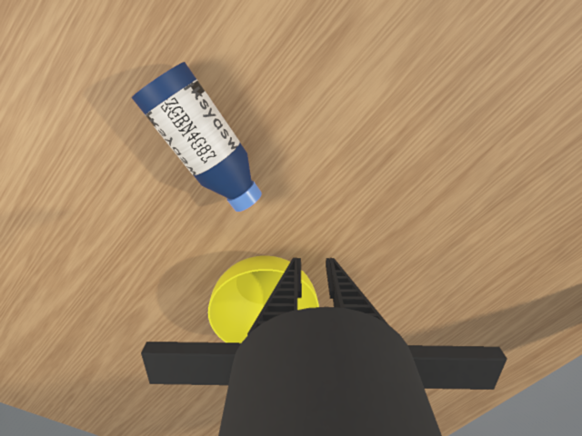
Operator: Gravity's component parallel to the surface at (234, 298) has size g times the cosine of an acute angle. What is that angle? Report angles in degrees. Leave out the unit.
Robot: 48
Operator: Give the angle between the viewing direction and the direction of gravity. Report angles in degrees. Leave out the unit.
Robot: 28
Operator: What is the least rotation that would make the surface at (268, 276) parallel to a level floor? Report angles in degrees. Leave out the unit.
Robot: 0
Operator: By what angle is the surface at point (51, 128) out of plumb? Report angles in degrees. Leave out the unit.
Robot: 90
